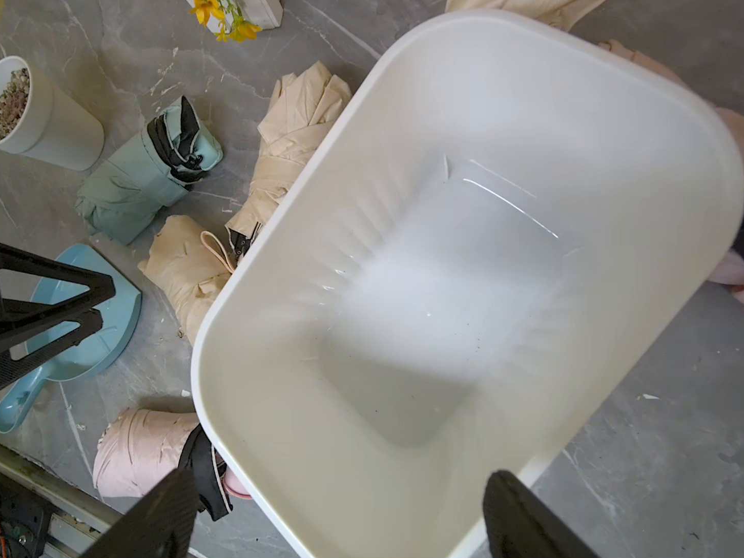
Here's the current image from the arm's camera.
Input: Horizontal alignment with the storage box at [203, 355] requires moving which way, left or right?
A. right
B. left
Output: B.
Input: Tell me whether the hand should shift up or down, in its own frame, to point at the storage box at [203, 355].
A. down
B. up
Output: A.
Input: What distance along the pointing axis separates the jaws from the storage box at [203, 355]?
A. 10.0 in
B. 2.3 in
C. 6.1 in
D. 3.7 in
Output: D.
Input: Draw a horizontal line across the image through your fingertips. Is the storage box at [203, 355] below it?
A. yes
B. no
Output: B.
